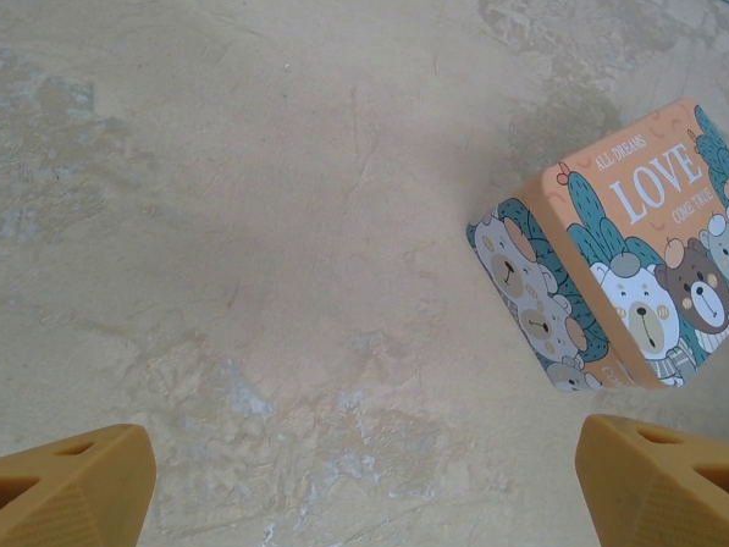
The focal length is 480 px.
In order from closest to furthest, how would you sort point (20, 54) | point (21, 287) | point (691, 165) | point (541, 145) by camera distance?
1. point (21, 287)
2. point (20, 54)
3. point (691, 165)
4. point (541, 145)

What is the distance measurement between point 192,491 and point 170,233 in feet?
0.400

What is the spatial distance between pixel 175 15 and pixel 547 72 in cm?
28.4

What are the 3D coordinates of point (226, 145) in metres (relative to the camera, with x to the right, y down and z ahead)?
(-0.077, -0.071, 0.262)

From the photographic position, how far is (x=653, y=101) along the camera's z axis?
1.415 ft

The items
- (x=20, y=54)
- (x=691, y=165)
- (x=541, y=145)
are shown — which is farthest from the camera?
(x=541, y=145)

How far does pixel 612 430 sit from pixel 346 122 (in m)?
0.252

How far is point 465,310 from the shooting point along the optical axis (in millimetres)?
291

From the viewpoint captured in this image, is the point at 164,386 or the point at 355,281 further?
the point at 355,281

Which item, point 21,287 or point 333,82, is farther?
point 333,82

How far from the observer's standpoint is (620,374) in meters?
0.254

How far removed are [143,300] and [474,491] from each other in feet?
0.653

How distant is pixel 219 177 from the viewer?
256 millimetres

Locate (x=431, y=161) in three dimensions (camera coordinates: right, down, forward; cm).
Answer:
(4.4, -7.4, 31.4)

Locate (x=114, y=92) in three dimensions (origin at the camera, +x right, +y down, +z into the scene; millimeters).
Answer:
(-133, -96, 247)

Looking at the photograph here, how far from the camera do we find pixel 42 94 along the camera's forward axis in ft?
0.764

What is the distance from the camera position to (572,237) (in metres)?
0.240

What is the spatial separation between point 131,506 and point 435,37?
0.354 meters

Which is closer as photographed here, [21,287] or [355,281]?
[21,287]

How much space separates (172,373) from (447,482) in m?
0.153

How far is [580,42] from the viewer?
416 mm

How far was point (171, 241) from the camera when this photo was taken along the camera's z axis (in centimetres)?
23.7

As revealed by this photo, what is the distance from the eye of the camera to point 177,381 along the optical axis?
22.0cm
